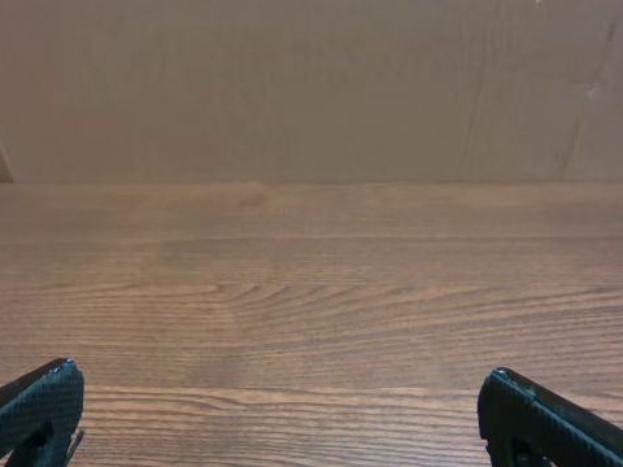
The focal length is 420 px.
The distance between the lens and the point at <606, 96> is 22.5 in.
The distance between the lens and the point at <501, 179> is 24.8 in.
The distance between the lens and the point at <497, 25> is 20.5 in.
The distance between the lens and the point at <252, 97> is 21.8 in.
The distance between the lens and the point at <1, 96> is 21.4 in.
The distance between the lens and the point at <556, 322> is 14.4 in.
